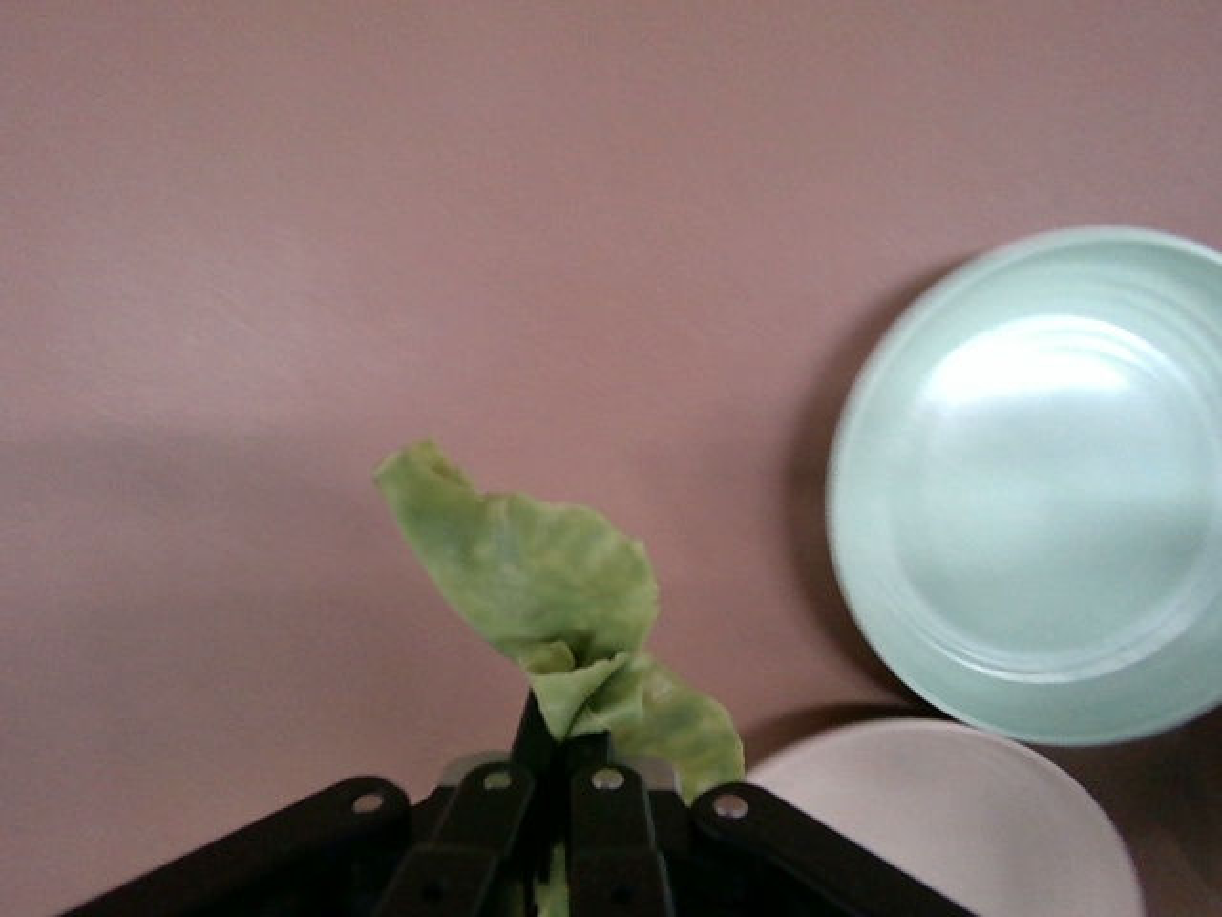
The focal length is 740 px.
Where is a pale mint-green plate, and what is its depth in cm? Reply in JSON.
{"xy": [1024, 482], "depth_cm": 30.1}
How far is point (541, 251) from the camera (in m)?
0.292
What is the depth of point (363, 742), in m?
0.315
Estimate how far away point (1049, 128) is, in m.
0.290
